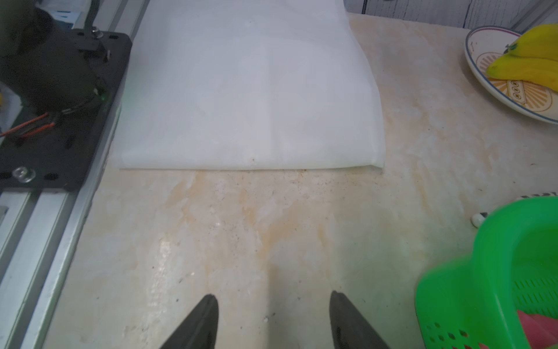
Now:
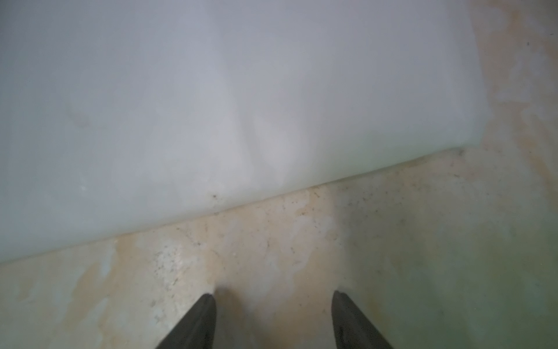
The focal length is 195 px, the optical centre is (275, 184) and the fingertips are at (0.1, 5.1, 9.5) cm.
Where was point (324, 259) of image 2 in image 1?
[300, 206]
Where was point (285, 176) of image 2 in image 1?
[288, 158]
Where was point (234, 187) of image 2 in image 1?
[263, 157]
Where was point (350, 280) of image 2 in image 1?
[311, 218]
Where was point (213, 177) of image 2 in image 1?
[255, 150]
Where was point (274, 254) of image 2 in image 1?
[275, 197]
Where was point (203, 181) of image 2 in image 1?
[249, 151]
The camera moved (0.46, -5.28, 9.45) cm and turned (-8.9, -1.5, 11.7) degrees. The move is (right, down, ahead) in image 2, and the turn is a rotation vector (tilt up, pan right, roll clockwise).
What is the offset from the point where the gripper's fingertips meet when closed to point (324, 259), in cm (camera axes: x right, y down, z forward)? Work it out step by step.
Same point in image 1: (300, 206)
Lens distortion: small
Without the rotation = (300, 206) rotated by (8.9, 1.5, -11.7) degrees = (306, 170)
Shift in y = 170 − 259 = -89 px
Pixels from centre = 170 − 184 = -14 px
Depth = (focal length × move down − pixels from centre × move ahead) ÷ shift = (195 × (-5.28) − (-14) × 9.45) ÷ (-89) = (-1029.6 − (-132.3)) ÷ (-89) = -897.3 ÷ (-89) = 10.1 cm
Right of the camera ≈ 2.5 cm
Down from the camera ≈ 3.6 cm
Offset = (right, down, depth) − fingertips = (2.5, 3.6, 10.1) − (0.1, 5.1, 9.5) = (2.4, -1.5, 0.6) cm
Would closing now pinch that exact spot? maybe
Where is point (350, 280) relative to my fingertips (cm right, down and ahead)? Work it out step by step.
Same point in image 1: (311, 218)
Lens distortion: small
Without the rotation = (311, 218) rotated by (8.9, 1.5, -11.7) degrees = (319, 179)
Shift in y = 179 − 280 = -101 px
Pixels from centre = 179 − 184 = -5 px
Depth = (focal length × move down − pixels from centre × move ahead) ÷ shift = (195 × (-5.28) − (-5) × 9.45) ÷ (-101) = (-1029.6 − (-47.25)) ÷ (-101) = -982.35 ÷ (-101) = 9.7 cm
Right of the camera ≈ 3.7 cm
Down from the camera ≈ 4.4 cm
Offset = (right, down, depth) − fingertips = (3.7, 4.4, 9.7) − (0.1, 5.1, 9.5) = (3.6, -0.7, 0.2) cm
Would closing now pinch that exact spot? maybe
